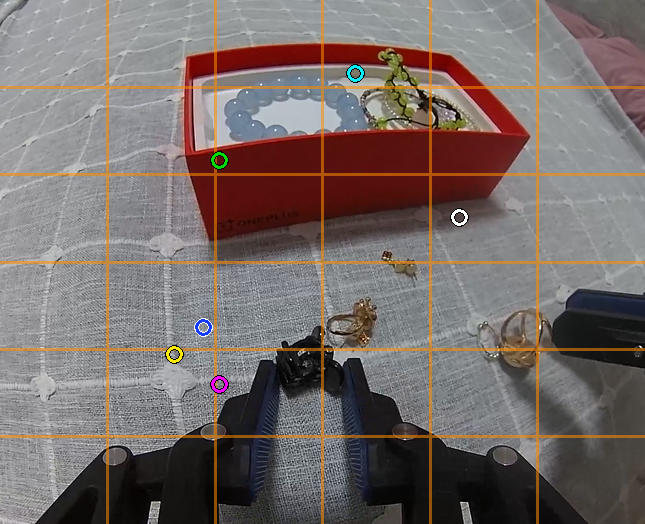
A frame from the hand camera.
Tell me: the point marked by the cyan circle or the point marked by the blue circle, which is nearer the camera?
point marked by the blue circle
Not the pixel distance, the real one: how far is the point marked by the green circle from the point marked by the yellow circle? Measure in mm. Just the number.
81
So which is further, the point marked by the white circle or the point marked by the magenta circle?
point marked by the white circle
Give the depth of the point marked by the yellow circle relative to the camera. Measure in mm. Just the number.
121
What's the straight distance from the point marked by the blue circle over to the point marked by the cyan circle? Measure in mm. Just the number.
172
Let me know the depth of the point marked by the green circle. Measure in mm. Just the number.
116
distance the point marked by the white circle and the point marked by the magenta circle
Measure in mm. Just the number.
160
